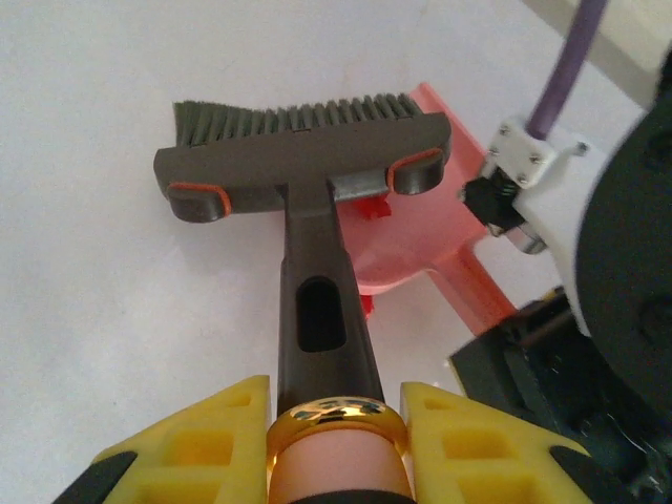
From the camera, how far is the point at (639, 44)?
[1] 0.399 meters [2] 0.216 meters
[1]
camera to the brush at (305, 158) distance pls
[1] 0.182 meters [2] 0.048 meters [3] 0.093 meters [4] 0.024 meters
[1]
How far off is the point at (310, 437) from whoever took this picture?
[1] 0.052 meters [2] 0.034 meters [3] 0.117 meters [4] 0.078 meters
[4]
